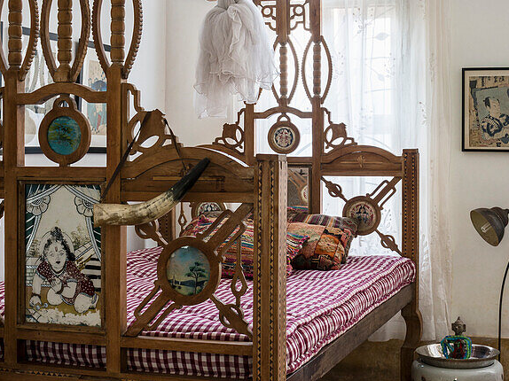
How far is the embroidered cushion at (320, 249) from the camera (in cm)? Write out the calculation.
Edges: (288, 231), (351, 231)
True size ≈ 35.7 cm
Size in the image = 351 − 288 = 63 px
Focal length ≈ 870 px
Depth = focal length × true size ÷ size in the image = 870 × 35.7 ÷ 63 = 493.0 cm
